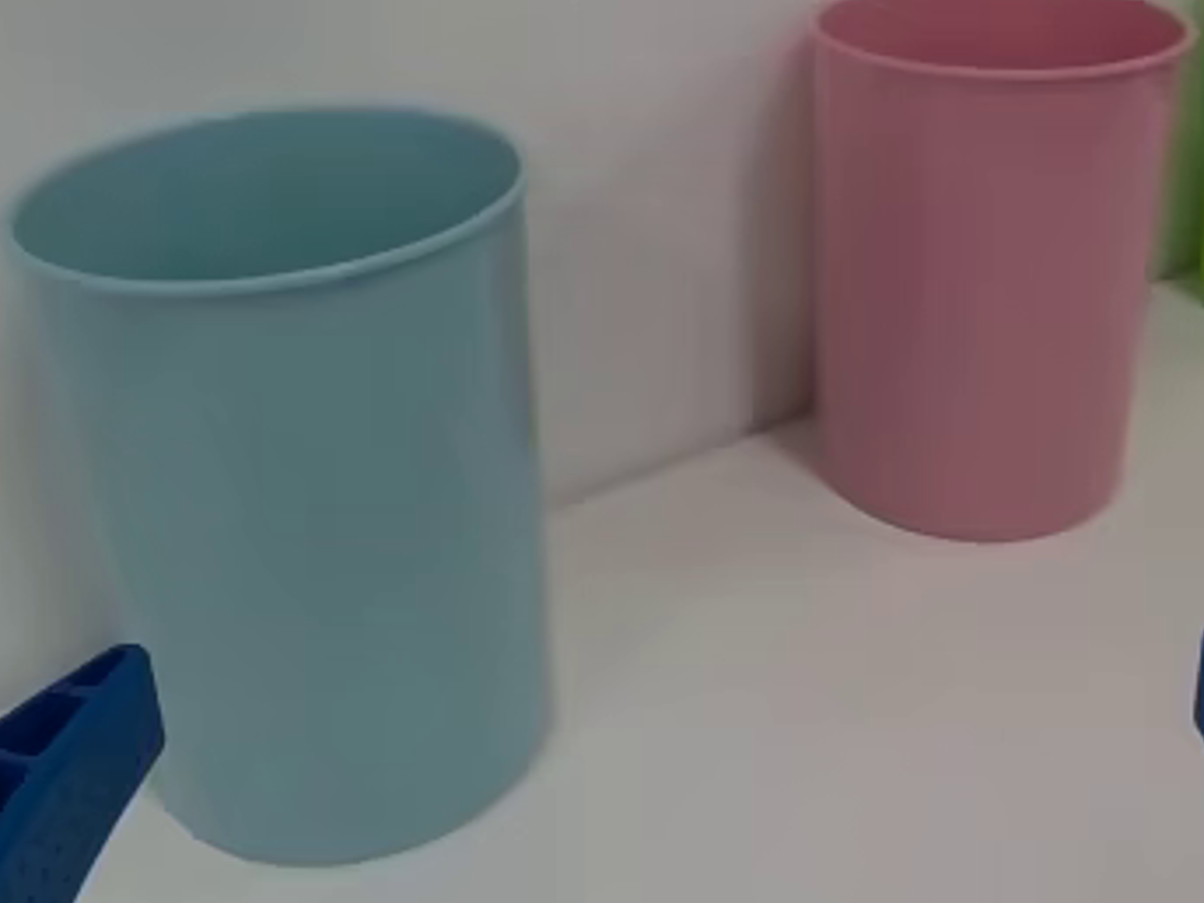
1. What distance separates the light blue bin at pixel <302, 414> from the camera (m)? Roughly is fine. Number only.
0.39
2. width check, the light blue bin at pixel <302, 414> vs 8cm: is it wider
yes
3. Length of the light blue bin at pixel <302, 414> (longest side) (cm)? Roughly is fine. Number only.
27
